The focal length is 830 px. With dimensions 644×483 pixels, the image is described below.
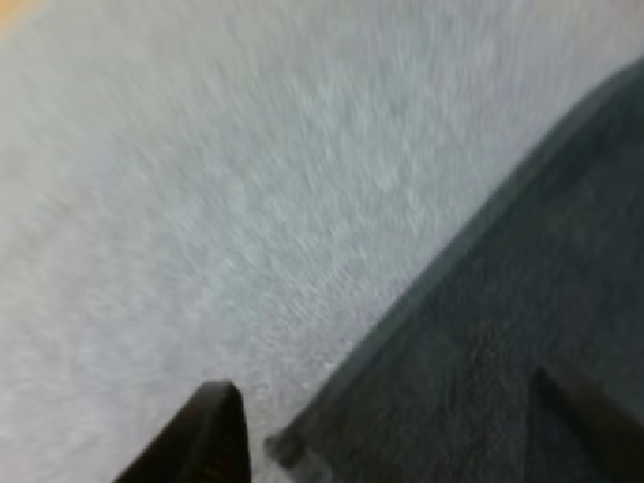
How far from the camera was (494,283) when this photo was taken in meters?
0.292

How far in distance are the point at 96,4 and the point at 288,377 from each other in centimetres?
20.3

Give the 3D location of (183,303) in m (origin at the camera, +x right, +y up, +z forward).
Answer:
(-0.052, -0.023, 0.314)

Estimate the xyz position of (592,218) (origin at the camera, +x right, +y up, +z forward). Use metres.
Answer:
(0.096, 0.008, 0.294)

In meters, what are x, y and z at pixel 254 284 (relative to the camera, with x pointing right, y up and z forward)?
(-0.025, -0.016, 0.311)

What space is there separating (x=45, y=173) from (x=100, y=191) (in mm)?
28

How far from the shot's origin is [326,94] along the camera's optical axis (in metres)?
0.331

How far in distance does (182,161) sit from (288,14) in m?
0.080

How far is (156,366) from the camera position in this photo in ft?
1.008

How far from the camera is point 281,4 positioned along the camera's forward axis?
1.176ft

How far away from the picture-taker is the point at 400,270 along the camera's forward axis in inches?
11.80

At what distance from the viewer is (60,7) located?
0.392 m

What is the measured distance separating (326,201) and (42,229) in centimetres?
11.7

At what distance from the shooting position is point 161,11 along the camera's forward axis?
0.372m

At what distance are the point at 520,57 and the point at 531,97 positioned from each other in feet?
0.060

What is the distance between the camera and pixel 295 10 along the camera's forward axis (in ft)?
1.166

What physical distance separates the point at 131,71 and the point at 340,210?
119 millimetres

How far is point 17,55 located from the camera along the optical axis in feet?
1.263
